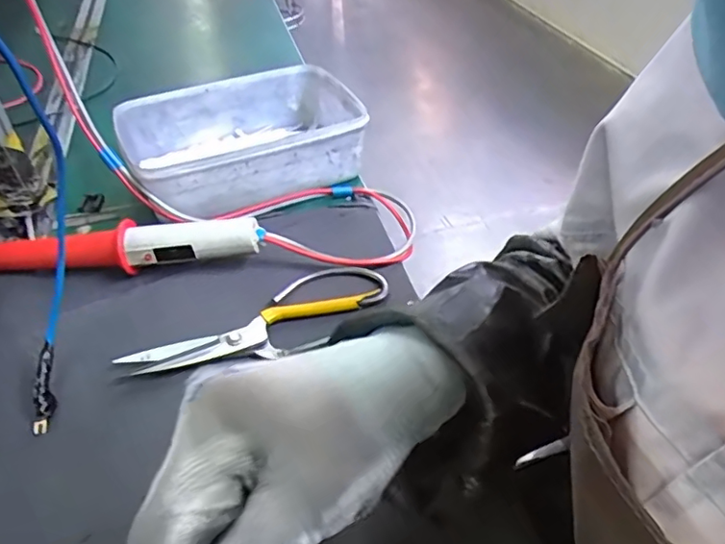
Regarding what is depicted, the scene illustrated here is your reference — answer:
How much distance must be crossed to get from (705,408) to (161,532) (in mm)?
171

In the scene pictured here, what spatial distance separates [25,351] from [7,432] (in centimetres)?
7.0

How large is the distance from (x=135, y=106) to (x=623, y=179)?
490mm

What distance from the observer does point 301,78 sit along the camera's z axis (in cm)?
63.3

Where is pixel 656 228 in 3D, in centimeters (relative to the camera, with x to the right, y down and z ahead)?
(10.8, -1.6, 21.4)

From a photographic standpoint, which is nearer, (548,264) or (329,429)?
(329,429)

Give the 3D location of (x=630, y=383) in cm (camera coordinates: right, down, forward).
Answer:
(9.5, 4.0, 20.7)

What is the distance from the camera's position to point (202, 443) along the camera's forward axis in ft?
0.602

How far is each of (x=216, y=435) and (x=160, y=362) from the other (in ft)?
0.789

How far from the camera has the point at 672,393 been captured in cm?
18.6

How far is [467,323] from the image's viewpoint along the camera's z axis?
25.1 centimetres

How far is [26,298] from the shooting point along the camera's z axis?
45.8 cm

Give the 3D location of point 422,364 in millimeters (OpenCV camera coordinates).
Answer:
(23, 36, 225)

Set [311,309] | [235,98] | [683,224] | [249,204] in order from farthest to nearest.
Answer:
1. [235,98]
2. [249,204]
3. [311,309]
4. [683,224]

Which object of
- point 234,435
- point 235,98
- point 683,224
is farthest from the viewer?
point 235,98

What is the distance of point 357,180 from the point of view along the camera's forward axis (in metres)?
0.586

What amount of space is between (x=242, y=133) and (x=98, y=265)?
235 millimetres

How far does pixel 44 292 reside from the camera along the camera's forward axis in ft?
1.519

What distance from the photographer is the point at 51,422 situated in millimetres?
377

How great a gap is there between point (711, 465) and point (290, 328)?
30.3 centimetres

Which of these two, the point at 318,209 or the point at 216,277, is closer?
the point at 216,277

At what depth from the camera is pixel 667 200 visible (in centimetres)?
21.4
